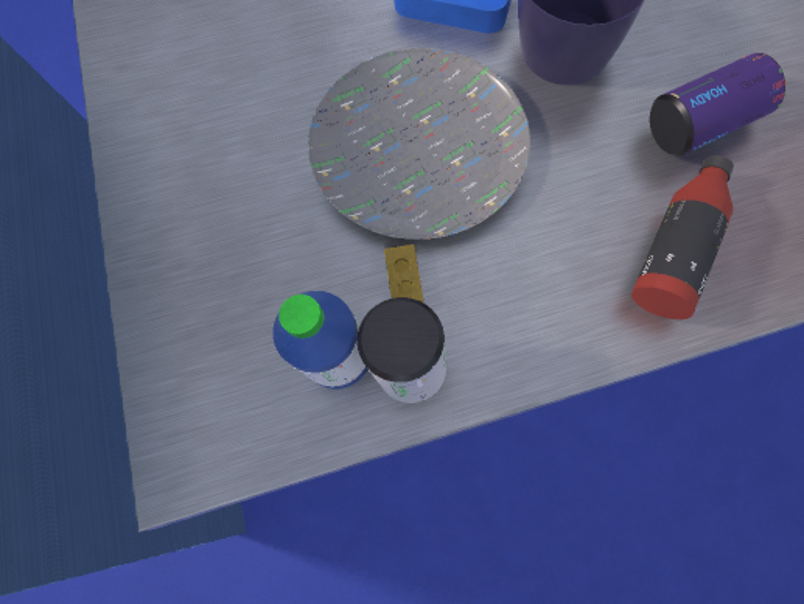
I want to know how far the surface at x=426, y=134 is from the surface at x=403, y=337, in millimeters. 287
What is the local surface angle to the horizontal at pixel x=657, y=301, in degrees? 90
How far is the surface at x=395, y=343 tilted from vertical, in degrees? 90
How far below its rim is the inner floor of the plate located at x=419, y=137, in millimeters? 15
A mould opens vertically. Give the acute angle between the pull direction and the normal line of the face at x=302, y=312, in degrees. 0
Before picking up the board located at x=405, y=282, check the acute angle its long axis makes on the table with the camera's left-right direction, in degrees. 82
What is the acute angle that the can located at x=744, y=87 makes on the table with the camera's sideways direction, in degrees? 26
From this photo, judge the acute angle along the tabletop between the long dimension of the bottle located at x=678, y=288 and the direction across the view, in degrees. 62
